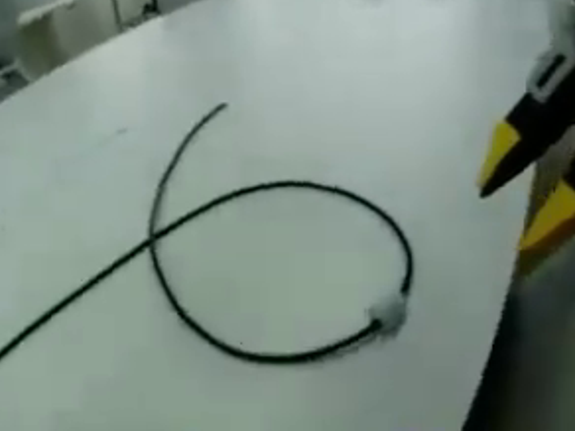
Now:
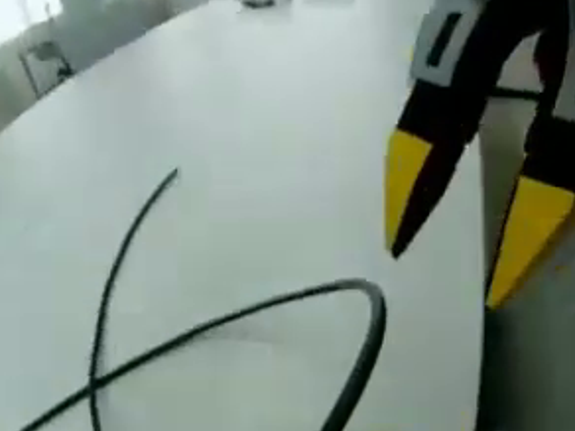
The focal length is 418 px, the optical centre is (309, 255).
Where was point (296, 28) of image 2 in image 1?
[386, 11]
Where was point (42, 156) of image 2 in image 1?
[117, 85]
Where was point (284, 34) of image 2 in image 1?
[373, 14]
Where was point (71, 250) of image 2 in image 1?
[131, 178]
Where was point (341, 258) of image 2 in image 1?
[383, 237]
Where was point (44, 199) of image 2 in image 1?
[112, 126]
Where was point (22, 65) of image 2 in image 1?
out of view
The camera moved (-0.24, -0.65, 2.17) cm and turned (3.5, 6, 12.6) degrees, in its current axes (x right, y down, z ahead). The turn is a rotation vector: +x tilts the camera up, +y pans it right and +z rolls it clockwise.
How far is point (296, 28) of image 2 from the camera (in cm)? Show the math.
Same point in image 1: (386, 11)
Lens distortion: too large to triangulate
Depth by eye ≈ 100.4 cm
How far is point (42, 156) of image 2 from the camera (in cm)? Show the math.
Same point in image 1: (117, 85)
Lens distortion: too large to triangulate
Depth by eye ≈ 69.2 cm
